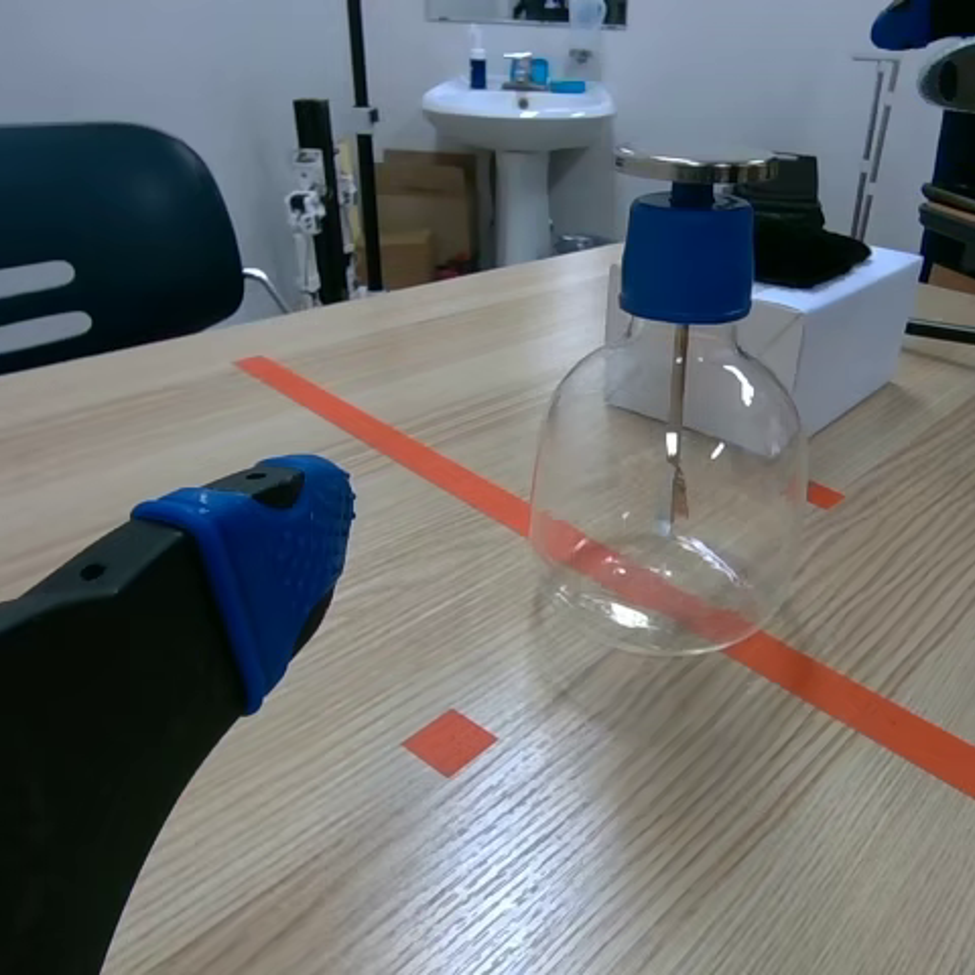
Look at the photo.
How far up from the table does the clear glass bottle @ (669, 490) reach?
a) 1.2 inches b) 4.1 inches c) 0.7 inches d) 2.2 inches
b
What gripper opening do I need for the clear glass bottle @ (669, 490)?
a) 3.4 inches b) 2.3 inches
a
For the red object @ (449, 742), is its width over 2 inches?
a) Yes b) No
b
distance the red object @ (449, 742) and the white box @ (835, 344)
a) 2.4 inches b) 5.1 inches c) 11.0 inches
c
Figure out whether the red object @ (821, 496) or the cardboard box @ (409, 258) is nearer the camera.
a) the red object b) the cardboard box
a
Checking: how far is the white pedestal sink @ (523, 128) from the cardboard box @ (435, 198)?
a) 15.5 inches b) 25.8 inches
a
